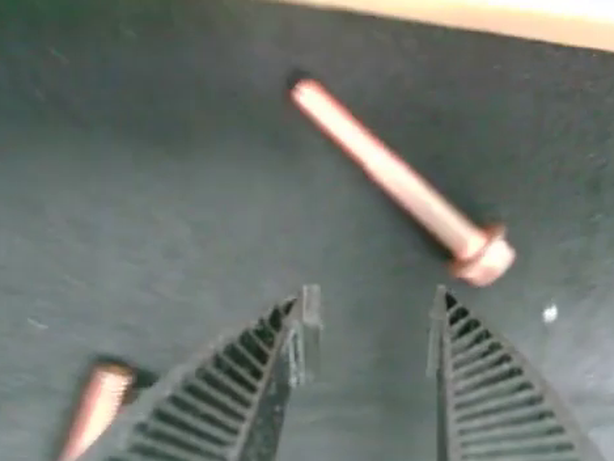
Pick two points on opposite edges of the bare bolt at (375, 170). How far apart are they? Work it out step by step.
Actual size ≈ 7.4 cm
Edge pixels: (298, 109), (504, 271)
Size in pixels = √((504 − 298)² + (271 − 109)²) = 262 px
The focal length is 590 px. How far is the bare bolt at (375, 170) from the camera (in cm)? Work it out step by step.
Depth = focal length × actual size / size in pixels = 590 × 7.4 / 262 = 16.7 cm
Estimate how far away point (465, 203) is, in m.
0.17
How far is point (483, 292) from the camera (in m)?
0.18
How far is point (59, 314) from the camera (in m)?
0.17
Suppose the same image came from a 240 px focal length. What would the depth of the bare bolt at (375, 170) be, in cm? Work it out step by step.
Depth = focal length × actual size / size in pixels = 240 × 7.4 / 262 = 6.8 cm
